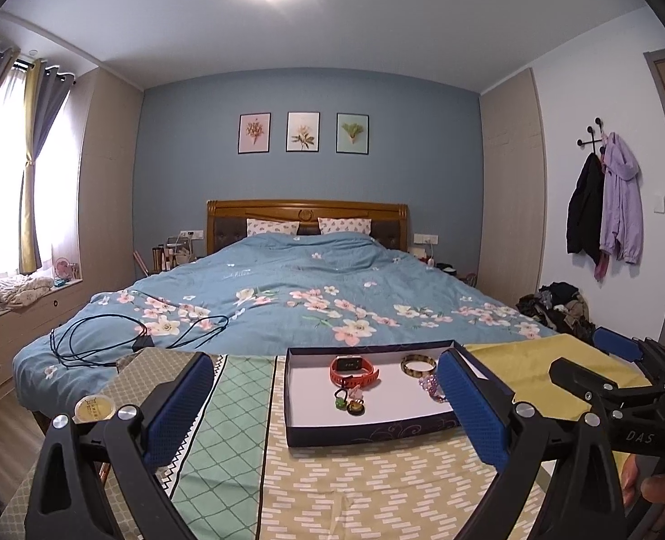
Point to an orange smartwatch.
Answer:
[353,372]

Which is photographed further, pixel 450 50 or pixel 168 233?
pixel 168 233

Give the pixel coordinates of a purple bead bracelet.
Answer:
(431,384)

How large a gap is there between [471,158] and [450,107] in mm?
585

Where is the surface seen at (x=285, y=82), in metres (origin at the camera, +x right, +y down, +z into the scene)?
(-0.440, -1.808, 2.206)

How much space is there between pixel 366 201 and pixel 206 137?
1652mm

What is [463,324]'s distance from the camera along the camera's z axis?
0.84 metres

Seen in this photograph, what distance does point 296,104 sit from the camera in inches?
89.02

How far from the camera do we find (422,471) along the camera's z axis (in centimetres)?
21.7

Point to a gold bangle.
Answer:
(418, 366)

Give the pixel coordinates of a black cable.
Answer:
(110, 340)

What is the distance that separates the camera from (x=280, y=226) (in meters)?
2.24

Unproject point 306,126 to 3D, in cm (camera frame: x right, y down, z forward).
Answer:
(-23.5, -131.4, 230.9)

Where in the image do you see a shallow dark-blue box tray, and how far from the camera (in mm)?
(368, 435), 262 mm

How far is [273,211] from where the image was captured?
2.35 meters

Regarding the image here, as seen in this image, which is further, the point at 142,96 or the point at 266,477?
the point at 142,96

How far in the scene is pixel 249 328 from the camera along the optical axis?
66.7 centimetres

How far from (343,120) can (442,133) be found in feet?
3.24

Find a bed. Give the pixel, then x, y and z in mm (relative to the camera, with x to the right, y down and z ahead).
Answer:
[304, 299], at (-89, 96, 893)

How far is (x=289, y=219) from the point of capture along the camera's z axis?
2348 mm

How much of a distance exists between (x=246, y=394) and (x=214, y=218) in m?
2.28

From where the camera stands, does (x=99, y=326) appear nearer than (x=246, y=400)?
No

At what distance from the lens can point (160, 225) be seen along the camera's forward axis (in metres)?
2.39
